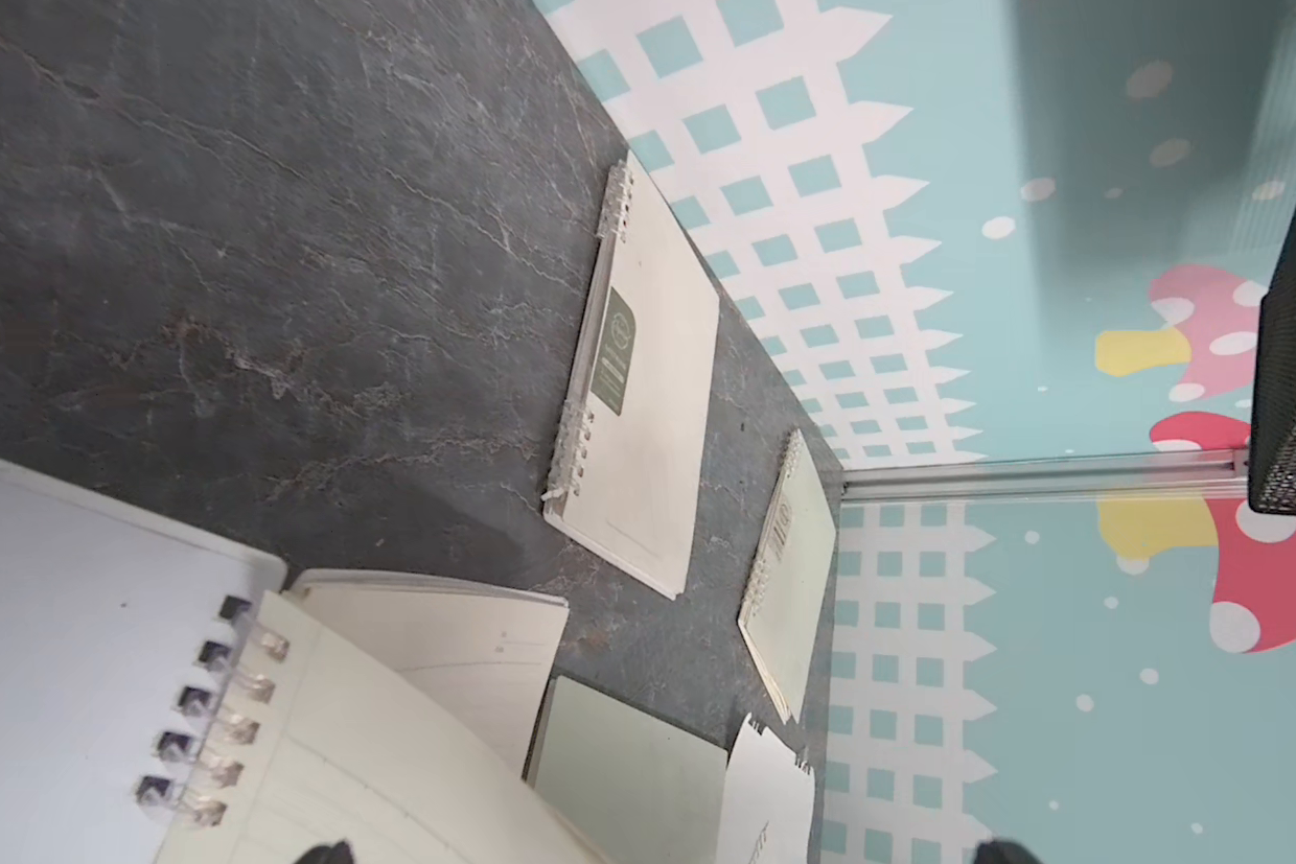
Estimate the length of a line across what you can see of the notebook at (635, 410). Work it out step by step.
Actual size ≈ 21.8 cm
Opposite edges: (611, 561), (669, 210)
Size in the image = √((669 − 611)² + (561 − 210)²) = 356 px
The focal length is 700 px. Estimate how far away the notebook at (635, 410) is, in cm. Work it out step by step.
Distance from the camera = focal length × actual size / size in the image = 700 × 21.8 / 356 = 42.9 cm
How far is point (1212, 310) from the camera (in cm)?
54.3
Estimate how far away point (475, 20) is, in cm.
32.0
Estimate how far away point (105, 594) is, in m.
0.188
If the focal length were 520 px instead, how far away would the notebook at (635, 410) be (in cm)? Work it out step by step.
Distance from the camera = focal length × actual size / size in the image = 520 × 21.8 / 356 = 31.8 cm
